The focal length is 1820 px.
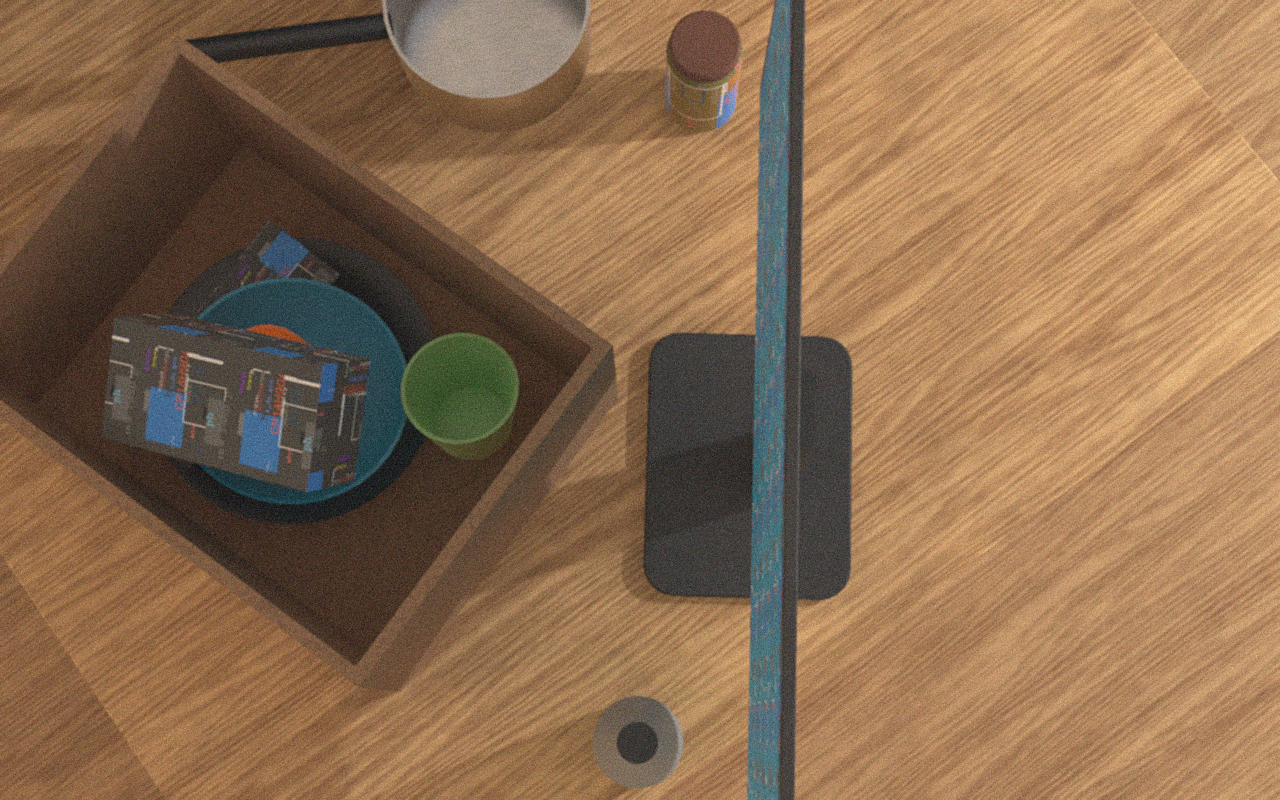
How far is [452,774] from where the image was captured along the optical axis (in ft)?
4.82

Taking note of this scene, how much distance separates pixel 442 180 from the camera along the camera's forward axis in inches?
61.23

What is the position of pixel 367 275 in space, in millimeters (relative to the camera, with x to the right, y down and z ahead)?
(-228, -104, 1523)

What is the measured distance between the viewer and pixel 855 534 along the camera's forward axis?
1.50 metres

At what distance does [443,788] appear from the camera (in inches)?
57.77

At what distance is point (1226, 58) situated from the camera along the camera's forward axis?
2.29 m

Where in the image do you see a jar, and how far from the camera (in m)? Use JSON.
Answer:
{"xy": [703, 71], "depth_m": 1.431}

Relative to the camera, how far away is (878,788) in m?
2.13

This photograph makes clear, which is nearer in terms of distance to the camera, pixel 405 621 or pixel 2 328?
pixel 405 621

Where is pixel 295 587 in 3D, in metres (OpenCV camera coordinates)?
(-0.283, 0.154, 1.493)

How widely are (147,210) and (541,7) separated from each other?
38.0 centimetres

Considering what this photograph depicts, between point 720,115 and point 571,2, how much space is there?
0.571 ft

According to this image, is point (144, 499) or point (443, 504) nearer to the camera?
point (144, 499)

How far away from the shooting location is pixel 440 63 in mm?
1569

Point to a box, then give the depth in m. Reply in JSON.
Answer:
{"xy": [235, 400], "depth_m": 1.271}

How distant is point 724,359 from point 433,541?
28.5 cm

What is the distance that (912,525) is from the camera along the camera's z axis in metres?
1.50

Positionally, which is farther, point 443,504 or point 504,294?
point 443,504

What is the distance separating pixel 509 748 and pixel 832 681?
2.496 ft
